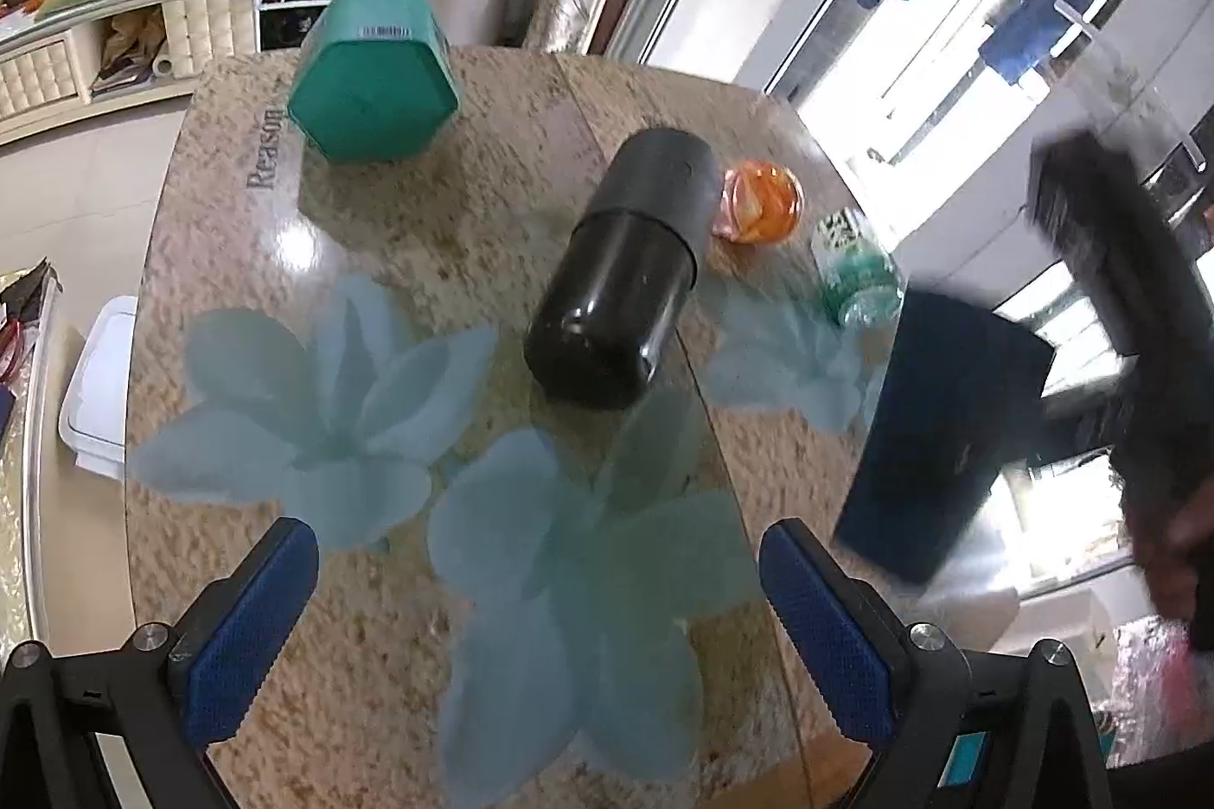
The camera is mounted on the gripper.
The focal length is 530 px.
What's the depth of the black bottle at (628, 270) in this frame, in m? It's roughly 0.254 m from the lens.
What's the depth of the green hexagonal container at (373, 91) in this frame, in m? It's roughly 0.277 m from the lens.
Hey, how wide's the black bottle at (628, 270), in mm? 68 mm, roughly.
